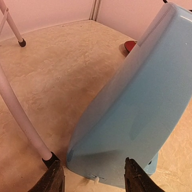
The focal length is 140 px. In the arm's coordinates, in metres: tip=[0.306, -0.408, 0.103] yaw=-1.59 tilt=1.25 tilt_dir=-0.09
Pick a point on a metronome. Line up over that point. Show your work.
Metronome: pixel (144, 100)
Going straight down, the gripper lands at: (81, 185)
Error right in the image: about 0.022 m
Error up in the image: about 0.022 m
Image right, in the arm's axes = (cos(yaw), sin(yaw)) = (cos(-1.59), sin(-1.59)) = (-0.019, -1.000)
Image up, in the arm's axes = (-sin(yaw), cos(yaw)) = (1.000, -0.019)
Move = error right * image right + error up * image up = 0.022 * (-0.019, -1.000) + 0.022 * (1.000, -0.019) = (0.022, -0.022) m
Goal = tip + move = (0.306, -0.408) + (0.022, -0.022) = (0.328, -0.430) m
Distance to move = sqrt(0.022^2 + (-0.022)^2) = 0.031 m
Lined up before the move (within 0.02 m)? 0.031 >= 0.02, so no
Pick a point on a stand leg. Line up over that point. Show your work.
Stand leg: pixel (0, 80)
Going straight down, the gripper lands at: (81, 185)
Error right in the image: about -0.088 m
Error up in the image: about 0.056 m
Image right, in the arm's axes = (cos(yaw), sin(yaw)) = (cos(-1.59), sin(-1.59)) = (-0.019, -1.000)
Image up, in the arm's axes = (-sin(yaw), cos(yaw)) = (1.000, -0.019)
Move = error right * image right + error up * image up = -0.088 * (-0.019, -1.000) + 0.056 * (1.000, -0.019) = (0.058, 0.087) m
Goal = tip + move = (0.306, -0.408) + (0.058, 0.087) = (0.364, -0.321) m
Distance to move = sqrt(0.058^2 + 0.087^2) = 0.105 m
Lined up before the move (within 0.02 m)? 0.105 >= 0.02, so no
